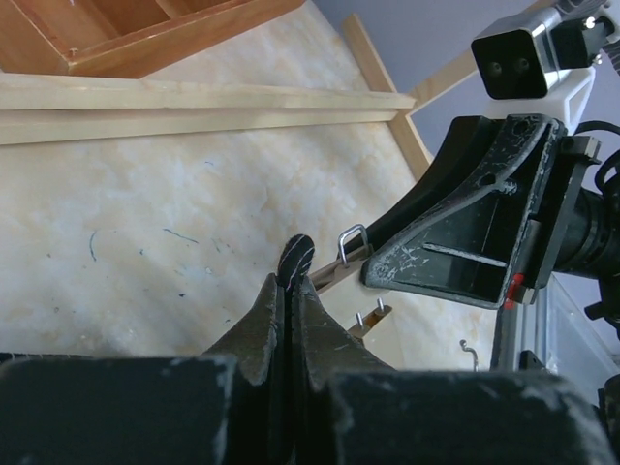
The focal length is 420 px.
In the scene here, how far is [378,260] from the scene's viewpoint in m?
0.19

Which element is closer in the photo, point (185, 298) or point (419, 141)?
point (185, 298)

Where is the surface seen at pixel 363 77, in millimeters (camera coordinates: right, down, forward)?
(66, -193, 521)

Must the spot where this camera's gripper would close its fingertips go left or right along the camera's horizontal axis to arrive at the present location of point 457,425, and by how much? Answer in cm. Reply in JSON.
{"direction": "right", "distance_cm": 1.8}

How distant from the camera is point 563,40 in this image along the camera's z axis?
0.720 ft

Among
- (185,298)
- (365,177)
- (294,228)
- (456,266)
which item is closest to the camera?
(456,266)

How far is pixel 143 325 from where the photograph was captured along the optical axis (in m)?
0.23

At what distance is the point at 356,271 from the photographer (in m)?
0.19

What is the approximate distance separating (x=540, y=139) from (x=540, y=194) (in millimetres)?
27

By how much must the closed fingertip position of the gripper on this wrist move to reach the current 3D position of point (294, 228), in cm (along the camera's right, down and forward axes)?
(-0.5, -2.3, 19.0)

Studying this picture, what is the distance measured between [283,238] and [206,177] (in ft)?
0.24

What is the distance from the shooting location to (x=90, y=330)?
0.21 m

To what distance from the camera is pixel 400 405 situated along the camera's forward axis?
3.2 cm

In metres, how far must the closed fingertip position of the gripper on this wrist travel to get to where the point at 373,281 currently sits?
0.06

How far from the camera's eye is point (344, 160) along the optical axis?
1.387ft

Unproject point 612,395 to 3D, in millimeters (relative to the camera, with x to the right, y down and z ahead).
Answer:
(279, 151, 396)

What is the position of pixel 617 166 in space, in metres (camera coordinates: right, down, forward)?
(0.178, -0.038, 0.249)

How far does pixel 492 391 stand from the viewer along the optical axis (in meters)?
0.03

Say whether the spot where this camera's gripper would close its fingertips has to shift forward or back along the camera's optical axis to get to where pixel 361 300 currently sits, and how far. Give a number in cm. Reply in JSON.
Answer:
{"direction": "forward", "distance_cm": 4.8}

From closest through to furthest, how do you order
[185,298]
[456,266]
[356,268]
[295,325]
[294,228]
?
[295,325], [356,268], [456,266], [185,298], [294,228]

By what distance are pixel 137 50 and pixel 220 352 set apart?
230 mm

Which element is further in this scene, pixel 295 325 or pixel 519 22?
pixel 519 22

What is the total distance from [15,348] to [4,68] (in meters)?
0.15

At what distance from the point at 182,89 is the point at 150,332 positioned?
5.71 inches

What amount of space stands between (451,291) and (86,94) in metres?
0.21

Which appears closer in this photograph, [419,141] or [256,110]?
[256,110]

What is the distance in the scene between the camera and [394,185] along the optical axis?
1.542ft
